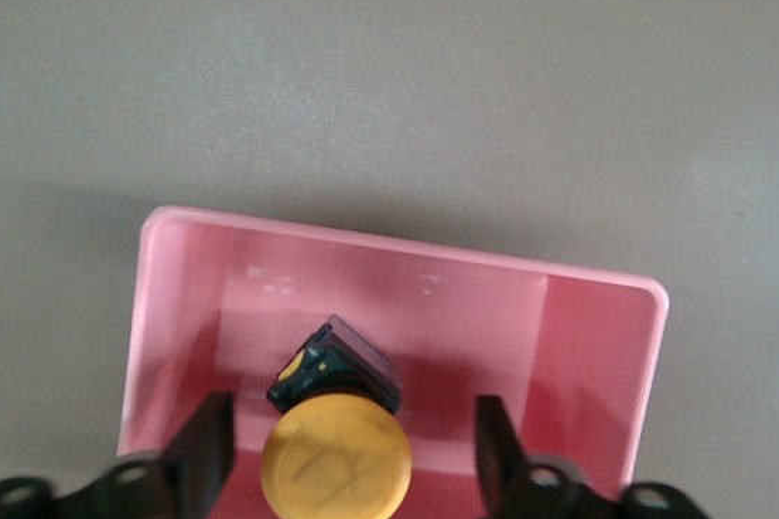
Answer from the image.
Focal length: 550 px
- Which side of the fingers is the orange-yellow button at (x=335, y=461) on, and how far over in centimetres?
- Left 0.5 cm.
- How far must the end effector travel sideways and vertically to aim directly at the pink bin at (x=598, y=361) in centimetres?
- Right 7.9 cm; up 1.0 cm.
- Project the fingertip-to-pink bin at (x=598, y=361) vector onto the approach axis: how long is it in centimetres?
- Approximately 1.9 cm.
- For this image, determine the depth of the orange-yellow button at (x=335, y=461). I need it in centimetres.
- Approximately 13.8 cm.
